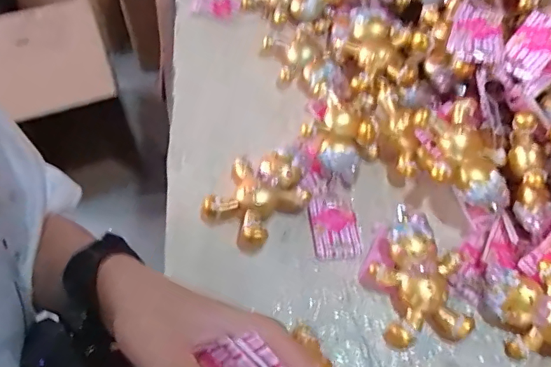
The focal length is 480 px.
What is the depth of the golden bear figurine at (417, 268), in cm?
42.6
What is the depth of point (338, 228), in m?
0.460
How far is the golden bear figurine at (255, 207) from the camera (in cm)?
47.1
